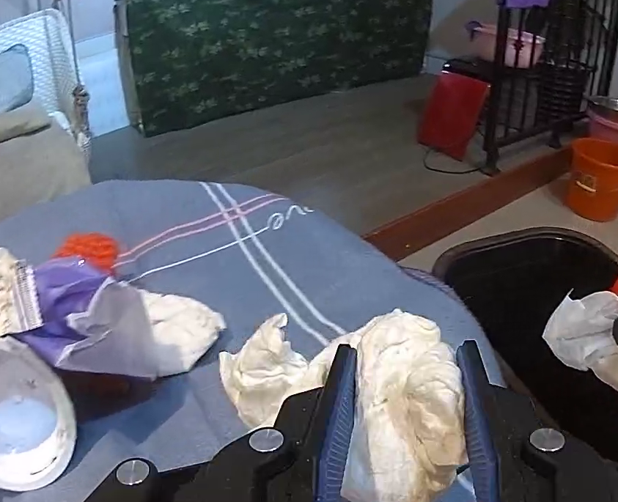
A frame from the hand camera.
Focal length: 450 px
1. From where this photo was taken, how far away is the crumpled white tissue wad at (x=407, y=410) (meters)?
0.104
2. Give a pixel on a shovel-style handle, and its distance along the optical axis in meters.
can't see any shovel-style handle
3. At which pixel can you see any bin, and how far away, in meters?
(x=525, y=278), 0.459 m
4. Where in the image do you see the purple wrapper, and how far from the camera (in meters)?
(x=78, y=308), 0.217 m
